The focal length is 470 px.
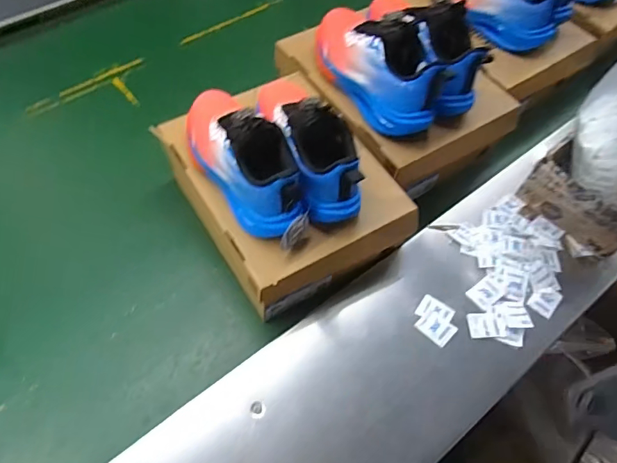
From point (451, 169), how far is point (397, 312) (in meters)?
0.310

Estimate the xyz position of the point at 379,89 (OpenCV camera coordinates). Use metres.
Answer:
(0.096, -0.191, 0.655)

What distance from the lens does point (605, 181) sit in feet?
2.094

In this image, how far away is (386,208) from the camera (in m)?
0.627

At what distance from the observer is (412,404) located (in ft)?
1.903

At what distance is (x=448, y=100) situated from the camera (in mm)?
689

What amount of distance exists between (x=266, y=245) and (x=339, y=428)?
24.1cm

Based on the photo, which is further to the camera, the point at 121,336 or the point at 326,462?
the point at 121,336

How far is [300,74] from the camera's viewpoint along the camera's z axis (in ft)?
2.446

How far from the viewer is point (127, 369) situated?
58.8 centimetres

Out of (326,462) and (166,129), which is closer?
(326,462)

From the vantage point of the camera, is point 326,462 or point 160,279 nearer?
point 326,462

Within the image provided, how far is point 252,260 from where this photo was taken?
22.23 inches

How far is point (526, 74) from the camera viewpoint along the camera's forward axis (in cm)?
86.0

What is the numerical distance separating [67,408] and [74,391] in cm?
2.1

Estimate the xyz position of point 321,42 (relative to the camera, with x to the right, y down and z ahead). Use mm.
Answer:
(19, -284, 730)

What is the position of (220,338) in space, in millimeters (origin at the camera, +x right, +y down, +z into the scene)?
(-121, 147, 628)

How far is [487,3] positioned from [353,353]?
62.5cm

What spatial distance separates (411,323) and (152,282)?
1.207ft

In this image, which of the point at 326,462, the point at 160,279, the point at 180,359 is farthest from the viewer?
the point at 160,279

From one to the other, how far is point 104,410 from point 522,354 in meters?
0.543

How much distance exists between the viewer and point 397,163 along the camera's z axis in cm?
66.1

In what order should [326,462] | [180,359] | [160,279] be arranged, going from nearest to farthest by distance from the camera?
[326,462]
[180,359]
[160,279]
